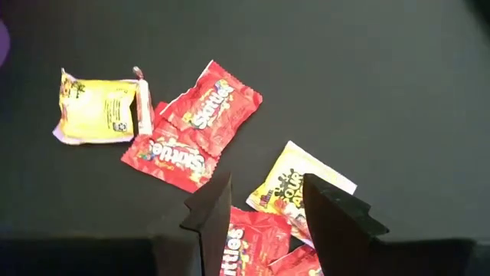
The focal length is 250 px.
(1) Need to know: does aligning with the red packet at <217, 104> require a leftward move of the jaws? (Y/N)
Solution: Y
(2) how far sideways is the yellow packet at <96, 122> from the tool tip
Give it in millimetres.
Solution: Left 156 mm
